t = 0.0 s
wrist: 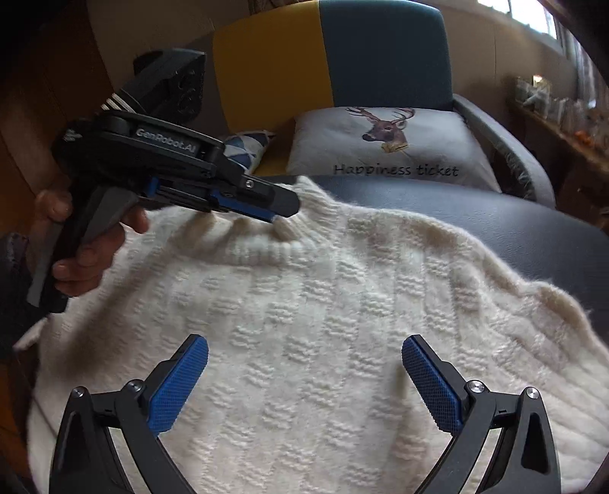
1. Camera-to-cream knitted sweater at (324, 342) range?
The photo places the cream knitted sweater at (324, 342) at a depth of 0.133 meters.
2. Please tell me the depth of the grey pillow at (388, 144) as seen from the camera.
The camera sees the grey pillow at (388, 144) at a depth of 0.440 meters.
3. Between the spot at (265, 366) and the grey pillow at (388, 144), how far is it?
The real-world distance between the grey pillow at (388, 144) and the spot at (265, 366) is approximately 0.497 meters.
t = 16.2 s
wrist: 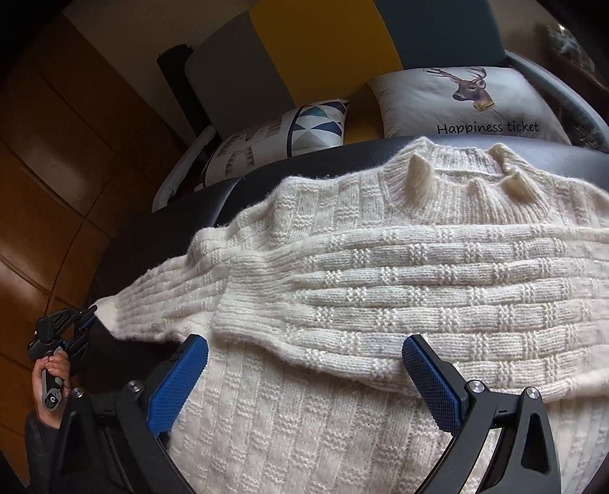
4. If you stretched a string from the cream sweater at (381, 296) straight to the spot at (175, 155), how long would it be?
Between the cream sweater at (381, 296) and the spot at (175, 155), the distance is 1.431 meters.
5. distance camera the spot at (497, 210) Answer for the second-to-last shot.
The estimated depth of the spot at (497, 210) from the camera is 0.181 meters.
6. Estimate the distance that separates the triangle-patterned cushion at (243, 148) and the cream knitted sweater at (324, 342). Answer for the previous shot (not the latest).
A string stretched from the triangle-patterned cushion at (243, 148) to the cream knitted sweater at (324, 342) would measure 0.626 meters.
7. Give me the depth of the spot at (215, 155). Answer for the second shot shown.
From the lens, the spot at (215, 155) is about 0.709 meters away.
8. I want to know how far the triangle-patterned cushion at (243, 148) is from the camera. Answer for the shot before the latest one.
The range from the camera to the triangle-patterned cushion at (243, 148) is 0.594 meters.
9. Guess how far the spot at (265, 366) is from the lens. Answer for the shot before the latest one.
The photo places the spot at (265, 366) at a depth of 0.129 meters.
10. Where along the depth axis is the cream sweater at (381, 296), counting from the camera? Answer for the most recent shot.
From the lens, the cream sweater at (381, 296) is about 0.145 meters away.
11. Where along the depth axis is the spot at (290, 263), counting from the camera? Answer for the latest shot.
The depth at the spot at (290, 263) is 0.192 meters.
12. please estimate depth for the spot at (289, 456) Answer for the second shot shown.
Seen from the camera, the spot at (289, 456) lies at a depth of 0.117 meters.
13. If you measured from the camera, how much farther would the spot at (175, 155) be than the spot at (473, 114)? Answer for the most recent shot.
The spot at (175, 155) sits deeper in the scene than the spot at (473, 114), by 0.791 meters.
